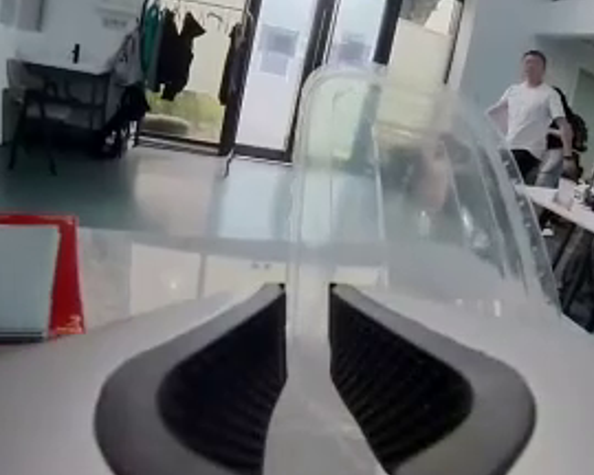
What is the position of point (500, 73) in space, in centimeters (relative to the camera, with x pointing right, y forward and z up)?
(256.1, 334.5, 185.8)

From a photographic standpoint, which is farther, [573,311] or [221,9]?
[221,9]

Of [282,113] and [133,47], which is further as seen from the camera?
[282,113]

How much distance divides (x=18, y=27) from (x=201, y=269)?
3012mm

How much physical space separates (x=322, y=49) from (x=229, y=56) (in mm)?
1149

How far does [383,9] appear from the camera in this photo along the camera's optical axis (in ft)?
9.771

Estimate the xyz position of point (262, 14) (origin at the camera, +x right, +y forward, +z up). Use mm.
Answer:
(-363, 2794, 2203)

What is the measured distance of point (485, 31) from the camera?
3053 mm

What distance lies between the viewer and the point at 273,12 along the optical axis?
9.199ft

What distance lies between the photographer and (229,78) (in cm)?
254.5

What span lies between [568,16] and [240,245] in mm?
4629

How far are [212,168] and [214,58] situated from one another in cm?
111.8

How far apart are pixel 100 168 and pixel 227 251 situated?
2.382 metres

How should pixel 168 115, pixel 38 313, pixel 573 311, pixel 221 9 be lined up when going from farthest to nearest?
pixel 168 115, pixel 221 9, pixel 573 311, pixel 38 313

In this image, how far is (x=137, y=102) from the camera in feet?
8.487

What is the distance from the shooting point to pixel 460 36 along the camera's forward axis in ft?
10.483

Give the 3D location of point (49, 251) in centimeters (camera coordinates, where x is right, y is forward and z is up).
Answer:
(-34.0, 41.8, -4.1)

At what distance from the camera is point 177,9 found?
2.330m

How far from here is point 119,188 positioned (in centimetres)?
226.9

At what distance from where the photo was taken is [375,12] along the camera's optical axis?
9.769ft

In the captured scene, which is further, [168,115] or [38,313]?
[168,115]

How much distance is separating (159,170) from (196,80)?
104.6 centimetres

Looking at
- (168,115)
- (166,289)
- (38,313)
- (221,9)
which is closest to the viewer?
(38,313)
